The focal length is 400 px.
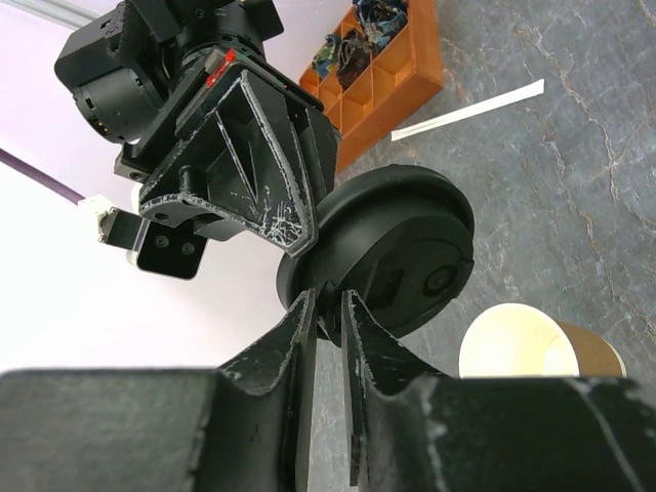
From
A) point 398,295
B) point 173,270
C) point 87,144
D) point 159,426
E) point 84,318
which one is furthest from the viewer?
point 87,144

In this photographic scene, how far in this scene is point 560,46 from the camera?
0.386 meters

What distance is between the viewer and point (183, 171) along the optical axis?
0.650 feet

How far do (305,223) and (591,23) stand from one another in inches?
15.08

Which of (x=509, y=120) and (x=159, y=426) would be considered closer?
(x=159, y=426)

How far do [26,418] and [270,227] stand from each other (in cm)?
12.6

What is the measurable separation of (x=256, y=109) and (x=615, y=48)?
0.343 m

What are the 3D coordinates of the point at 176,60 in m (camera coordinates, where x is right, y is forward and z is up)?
(-0.091, 0.232, 0.108)

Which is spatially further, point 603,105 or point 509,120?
point 509,120

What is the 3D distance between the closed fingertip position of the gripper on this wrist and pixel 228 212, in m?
0.063

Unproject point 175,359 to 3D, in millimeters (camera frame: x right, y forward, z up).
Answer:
(-257, 649, -181)

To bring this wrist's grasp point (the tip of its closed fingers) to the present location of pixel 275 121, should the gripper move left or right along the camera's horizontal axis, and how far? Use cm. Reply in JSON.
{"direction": "left", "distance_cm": 2.2}

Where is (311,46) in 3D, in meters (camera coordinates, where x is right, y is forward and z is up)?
(-0.045, 0.787, 0.395)

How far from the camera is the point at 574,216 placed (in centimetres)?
34.3

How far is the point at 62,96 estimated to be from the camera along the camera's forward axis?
662 millimetres

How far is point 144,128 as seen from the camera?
25.6cm

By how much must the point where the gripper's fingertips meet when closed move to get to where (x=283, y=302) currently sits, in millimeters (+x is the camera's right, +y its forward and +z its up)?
(-18, 11, -3)

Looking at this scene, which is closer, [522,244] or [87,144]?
[522,244]

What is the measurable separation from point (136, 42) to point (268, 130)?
0.417ft

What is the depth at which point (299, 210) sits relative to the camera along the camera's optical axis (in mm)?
145

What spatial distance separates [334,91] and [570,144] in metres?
0.486

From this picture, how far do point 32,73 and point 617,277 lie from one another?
2.774 feet

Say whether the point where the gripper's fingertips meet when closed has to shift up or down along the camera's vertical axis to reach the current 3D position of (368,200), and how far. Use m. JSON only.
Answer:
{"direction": "up", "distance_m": 0.036}

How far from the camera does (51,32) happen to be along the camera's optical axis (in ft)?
2.237

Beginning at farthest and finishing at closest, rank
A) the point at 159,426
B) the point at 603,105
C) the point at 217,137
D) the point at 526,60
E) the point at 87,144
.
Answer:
the point at 87,144
the point at 526,60
the point at 603,105
the point at 217,137
the point at 159,426

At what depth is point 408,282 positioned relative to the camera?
0.159m

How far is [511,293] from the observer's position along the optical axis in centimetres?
38.2
